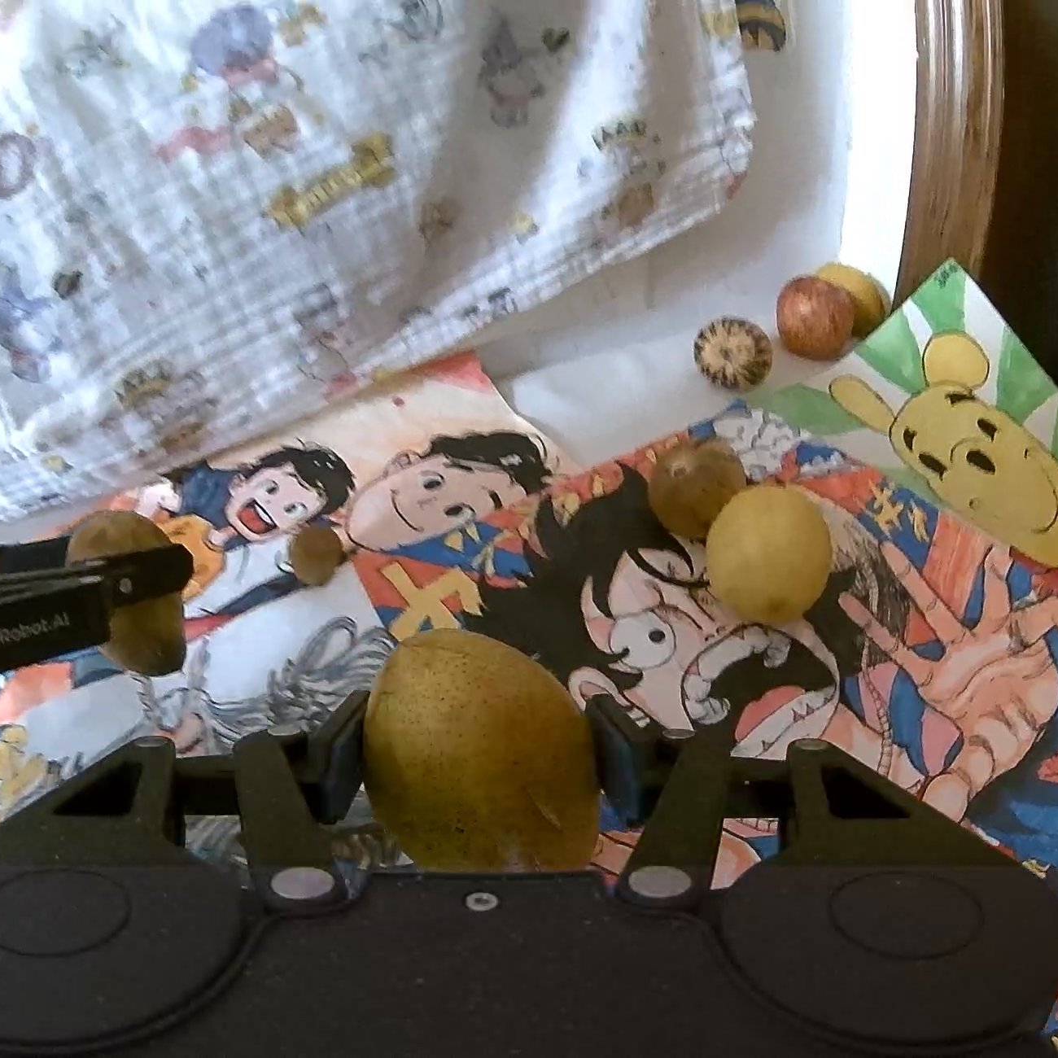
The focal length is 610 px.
Checking: how far is the cartoon drawings @ x=442, y=520 from my camera right now? Measure in cm.
Answer:
31.4 cm
How far should the jaws open to grab the small brown fruit @ x=316, y=557? Measure in cm.
Answer:
2.8 cm
Which has the larger depth value, the yellow-green pear @ x=479, y=753 or the striped ball @ x=732, y=356?
Answer:
The striped ball
Which is at a greater distance from the camera, the yellow lemon @ x=769, y=553 or the red apple @ x=814, y=316?
Answer:
The red apple
The brown round fruit @ x=695, y=487 to the yellow-green pear @ x=479, y=753, how far? Measure in cm.
Answer:
19.7 cm
